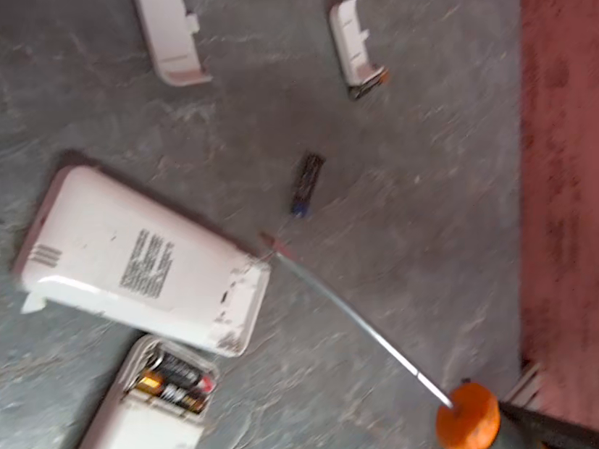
Input: How far is the surface at x=588, y=114 from me, looking through this camera (millimetres)?
Output: 633 millimetres
Input: How far does the camera sit from the surface at x=156, y=266 (millimetres)?
Output: 238 millimetres
Input: Camera-to-surface at x=150, y=60 range (millimetres)?
Output: 250 millimetres
Input: For my depth test, please say which of the surface at x=372, y=187 and the surface at x=450, y=156 is the farther object.
Output: the surface at x=450, y=156
